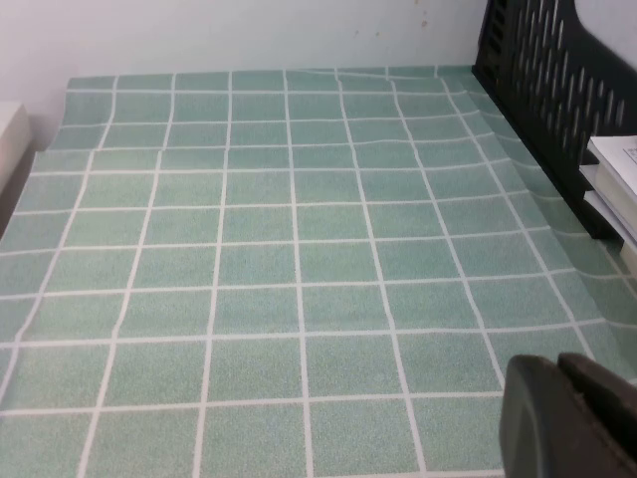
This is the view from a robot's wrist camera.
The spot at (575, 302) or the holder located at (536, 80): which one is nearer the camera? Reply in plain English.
Going with the spot at (575, 302).
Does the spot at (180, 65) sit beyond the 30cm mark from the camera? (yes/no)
yes
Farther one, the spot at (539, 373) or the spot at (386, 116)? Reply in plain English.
the spot at (386, 116)
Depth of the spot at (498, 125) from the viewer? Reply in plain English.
Estimated at 51.4cm.
